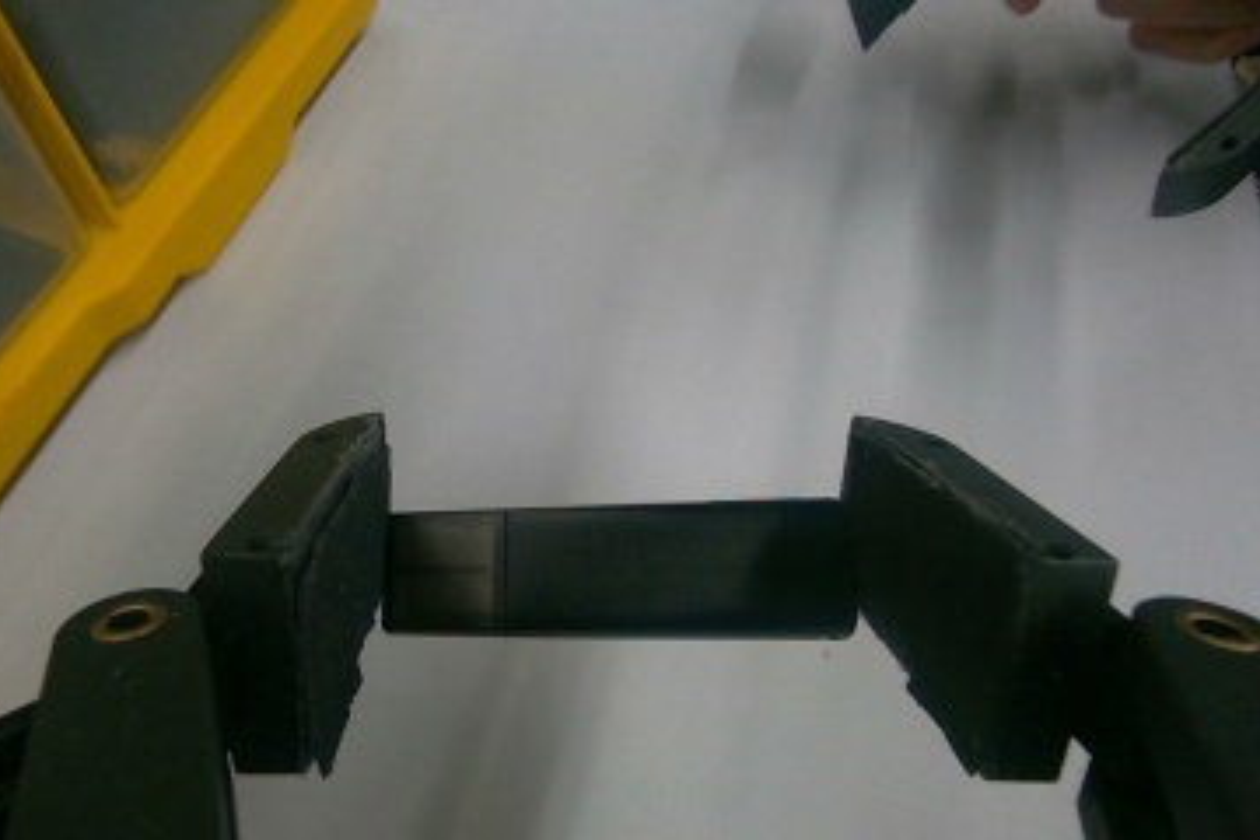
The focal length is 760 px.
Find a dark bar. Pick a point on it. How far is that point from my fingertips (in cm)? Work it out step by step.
Where the fingertips would meet: at (618, 463), depth ≈ 11.2 cm
Dark bar: at (733, 568), depth ≈ 8.4 cm
Forward = object depth - fingertip depth = 8.4 - 11.2 = -2.8 cm
Right of the fingertips ≈ 1.0 cm
Down from the fingertips ≈ 1.0 cm
Total distance = sqrt(forward^2 + right^2 + down^2) = sqrt((-2.8)^2 + 1.0^2 + 1.0^2) = 3.1 cm
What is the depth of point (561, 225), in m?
0.23
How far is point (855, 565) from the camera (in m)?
0.09
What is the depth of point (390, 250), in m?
0.22
